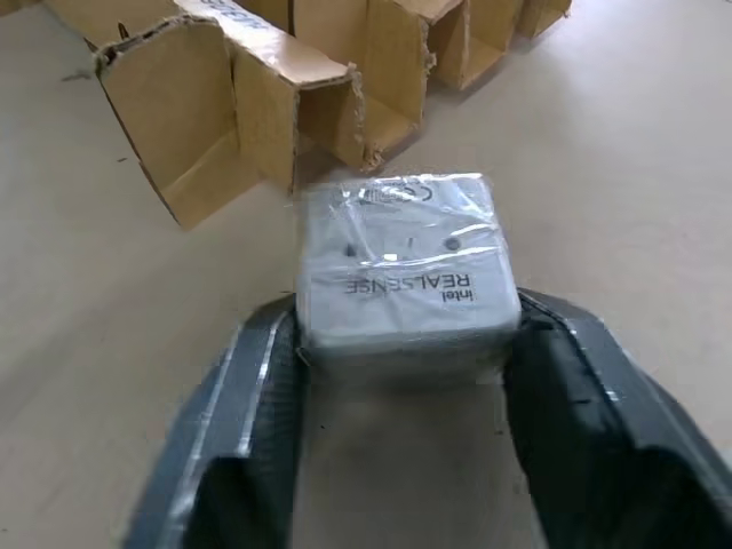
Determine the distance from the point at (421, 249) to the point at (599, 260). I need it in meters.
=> 0.057 m
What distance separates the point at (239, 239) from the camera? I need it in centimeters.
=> 11.9 cm
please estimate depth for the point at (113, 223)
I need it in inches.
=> 4.7 in
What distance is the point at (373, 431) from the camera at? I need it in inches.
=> 3.6 in
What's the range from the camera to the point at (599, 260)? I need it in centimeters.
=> 11.6 cm
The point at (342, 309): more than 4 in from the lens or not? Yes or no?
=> no
